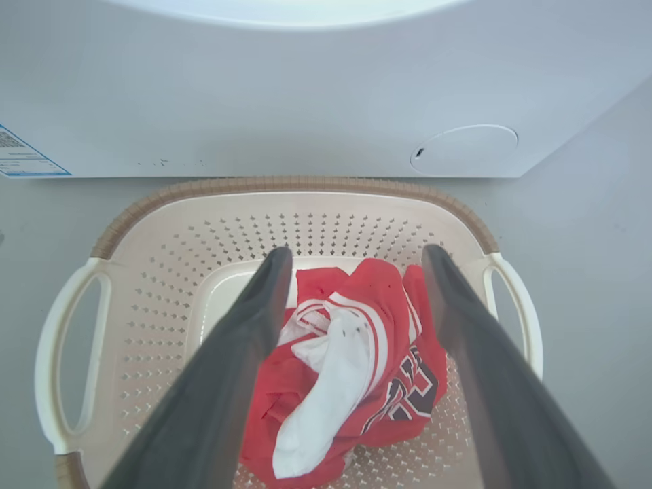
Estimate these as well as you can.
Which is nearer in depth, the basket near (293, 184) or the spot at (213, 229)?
The basket near (293, 184)
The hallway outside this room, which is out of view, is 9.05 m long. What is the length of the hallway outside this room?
The hallway outside this room is 9.05 m long.
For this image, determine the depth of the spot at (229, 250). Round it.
34 centimeters
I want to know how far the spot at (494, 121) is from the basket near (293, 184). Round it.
19 centimeters
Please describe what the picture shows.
The picture shows a view from above, between two dark gripper fingers, of a perforated cream basket holding red and white clothing, placed on a grey floor beside a white appliance-like object.
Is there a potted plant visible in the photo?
No, there is no potted plant visible in the photo.
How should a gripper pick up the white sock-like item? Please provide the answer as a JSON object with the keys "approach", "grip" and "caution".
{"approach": "from above", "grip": "pinch a raised fold of the fabric gently", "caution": "avoid catching the cloth beneath it"}
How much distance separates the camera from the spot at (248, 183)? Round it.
26 centimeters
